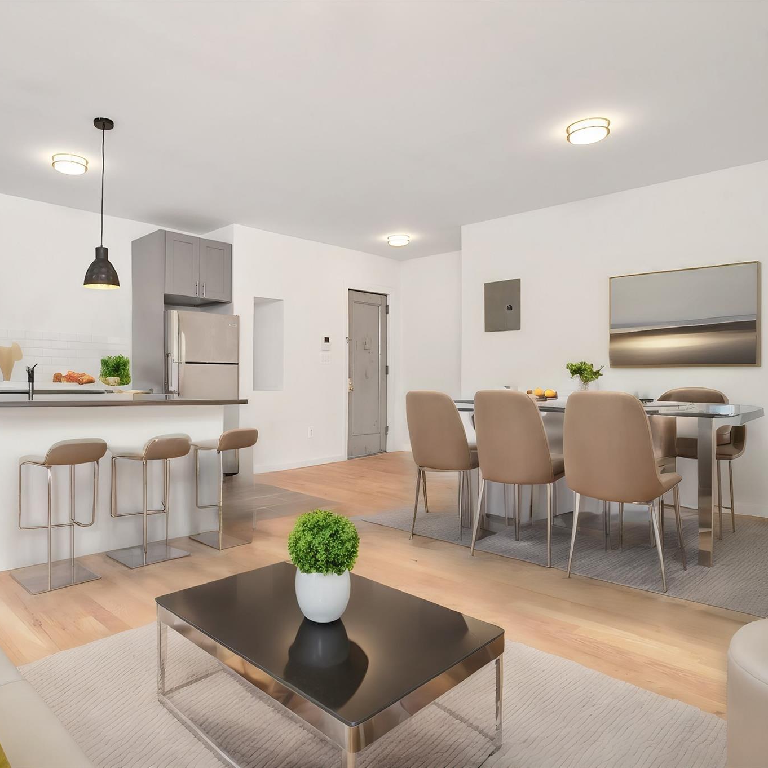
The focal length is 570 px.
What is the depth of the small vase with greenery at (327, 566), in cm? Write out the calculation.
Endpoints: (323, 509), (323, 623)
True size: about 32.2 cm
Apparent size = 623 - 509 = 114 px
Depth = focal length * true size / apparent size = 570 * 32.2 / 114 = 161.0 cm
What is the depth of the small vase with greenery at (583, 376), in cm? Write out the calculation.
Endpoints: (565, 367), (603, 367)
True size: about 25.6 cm
Apparent size = 603 - 565 = 38 px
Depth = focal length * true size / apparent size = 570 * 25.6 / 38 = 384.0 cm
